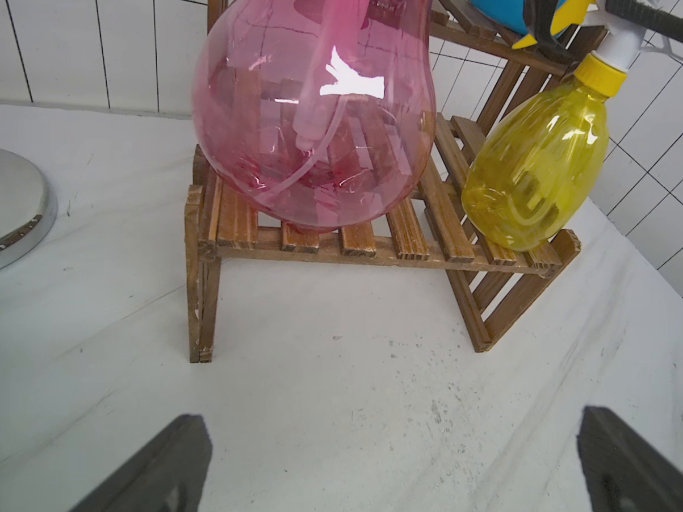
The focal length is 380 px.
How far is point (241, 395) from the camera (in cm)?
30.9
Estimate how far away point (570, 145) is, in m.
0.259
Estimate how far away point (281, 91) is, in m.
0.189
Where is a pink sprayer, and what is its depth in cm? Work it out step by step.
Pixel: (315, 89)
Edge pixels: (208, 35), (428, 54)
Apparent size = √((428 − 208)² + (54 − 35)²) = 221 px
Real size ≈ 11.4 cm
Distance from the camera = focal length × real size ÷ apparent size = 380 × 11.4 ÷ 221 = 19.6 cm
